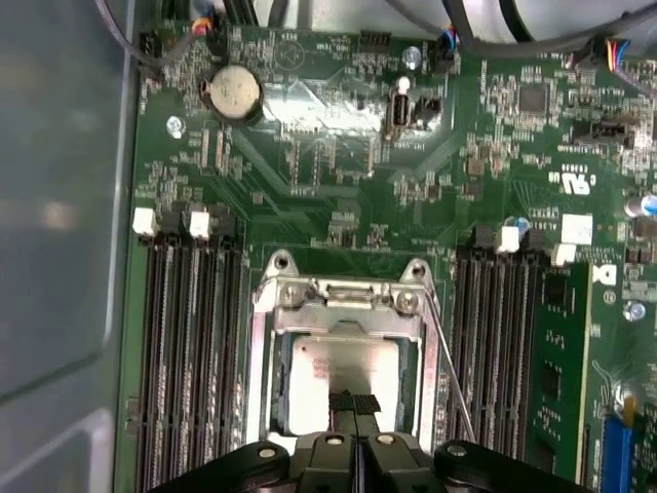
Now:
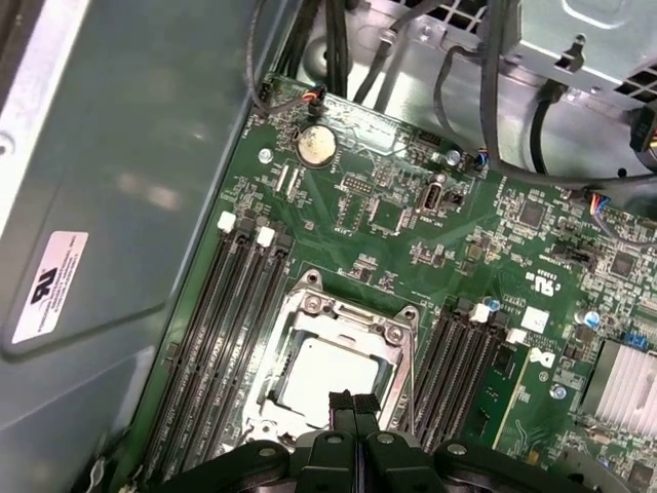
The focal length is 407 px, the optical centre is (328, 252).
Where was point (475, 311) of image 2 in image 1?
[501, 239]
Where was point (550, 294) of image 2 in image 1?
[586, 191]
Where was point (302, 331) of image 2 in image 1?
[288, 332]
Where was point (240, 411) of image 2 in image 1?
hidden
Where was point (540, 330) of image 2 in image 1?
[587, 240]
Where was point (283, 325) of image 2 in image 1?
[263, 331]
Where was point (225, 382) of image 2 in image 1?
[212, 427]
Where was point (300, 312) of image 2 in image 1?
[278, 310]
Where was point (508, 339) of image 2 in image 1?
[554, 262]
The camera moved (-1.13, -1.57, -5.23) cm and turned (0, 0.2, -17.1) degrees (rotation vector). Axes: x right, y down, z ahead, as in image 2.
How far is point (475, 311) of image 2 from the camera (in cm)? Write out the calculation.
In image 1: (501, 239)
Lens distortion: small
Without the rotation = (501, 239) rotated by (0, -0.2, 17.1) degrees = (496, 290)
Parallax in x = 496 − 475 = 21 px
Pixels from centre = 496 − 328 = 168 px
Depth = (focal length × move right − pixels from centre × move ahead) ÷ parallax = (407 × (-1.13) − 168 × (-5.23)) ÷ 21 = (-459.91 − (-878.64)) ÷ 21 = 418.73 ÷ 21 = 19.9 cm
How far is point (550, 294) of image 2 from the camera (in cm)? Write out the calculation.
In image 1: (586, 191)
Lens distortion: small
Without the rotation = (586, 191) rotated by (0, -0.2, 17.1) degrees = (591, 269)
Parallax in x = 591 − 550 = 41 px
Pixels from centre = 591 − 328 = 263 px
Depth = (focal length × move right − pixels from centre × move ahead) ÷ parallax = (407 × (-1.13) − 263 × (-5.23)) ÷ 41 = (-459.91 − (-1375.49)) ÷ 41 = 915.58 ÷ 41 = 22.3 cm
